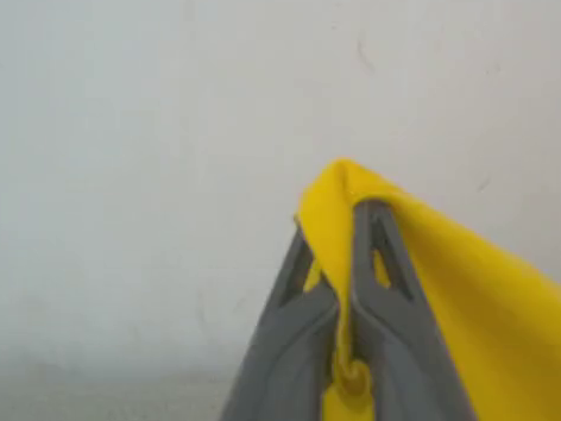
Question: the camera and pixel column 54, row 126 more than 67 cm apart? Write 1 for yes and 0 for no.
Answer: 0

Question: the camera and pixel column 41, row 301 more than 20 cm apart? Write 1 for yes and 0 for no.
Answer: 1

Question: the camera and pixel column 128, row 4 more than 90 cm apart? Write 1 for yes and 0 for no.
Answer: 0

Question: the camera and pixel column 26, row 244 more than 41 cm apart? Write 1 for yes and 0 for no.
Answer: 1

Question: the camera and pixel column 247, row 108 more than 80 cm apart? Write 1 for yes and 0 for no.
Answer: 0

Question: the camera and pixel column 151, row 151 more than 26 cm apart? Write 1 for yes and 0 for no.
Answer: 1

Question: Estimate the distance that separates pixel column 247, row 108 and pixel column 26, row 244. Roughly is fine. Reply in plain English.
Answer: Around 22 cm.

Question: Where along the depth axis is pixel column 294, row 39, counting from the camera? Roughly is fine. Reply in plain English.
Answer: Its depth is about 42 cm.

